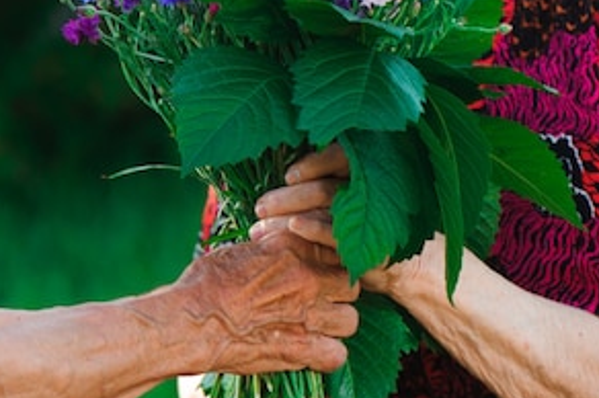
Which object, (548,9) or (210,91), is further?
(548,9)

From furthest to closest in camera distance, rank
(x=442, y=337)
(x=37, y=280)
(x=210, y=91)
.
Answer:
(x=37, y=280)
(x=442, y=337)
(x=210, y=91)

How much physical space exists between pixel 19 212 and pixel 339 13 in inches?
184

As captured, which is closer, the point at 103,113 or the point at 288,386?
the point at 288,386

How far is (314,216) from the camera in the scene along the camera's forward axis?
217cm

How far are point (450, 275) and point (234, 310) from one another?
0.30 metres

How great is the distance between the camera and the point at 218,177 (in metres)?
2.28

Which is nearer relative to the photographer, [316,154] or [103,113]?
[316,154]

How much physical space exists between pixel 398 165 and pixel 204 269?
0.32 metres

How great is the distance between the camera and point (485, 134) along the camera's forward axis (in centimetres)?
211

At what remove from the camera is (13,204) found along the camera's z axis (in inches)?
255

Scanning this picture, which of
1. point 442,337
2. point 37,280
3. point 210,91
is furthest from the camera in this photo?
point 37,280

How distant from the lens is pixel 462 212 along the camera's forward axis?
79.6 inches

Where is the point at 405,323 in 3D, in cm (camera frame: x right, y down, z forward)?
(16, 19, 241)

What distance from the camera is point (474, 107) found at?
265cm

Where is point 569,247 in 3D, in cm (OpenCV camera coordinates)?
(43, 8, 256)

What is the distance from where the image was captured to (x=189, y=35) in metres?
2.11

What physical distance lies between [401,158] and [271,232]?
0.26 metres

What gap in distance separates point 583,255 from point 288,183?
593mm

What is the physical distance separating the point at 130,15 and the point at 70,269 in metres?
3.71

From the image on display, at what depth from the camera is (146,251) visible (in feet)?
19.8

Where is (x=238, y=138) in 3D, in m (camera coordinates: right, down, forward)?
(-0.07, -0.07, 1.95)

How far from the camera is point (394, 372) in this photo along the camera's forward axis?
2270mm
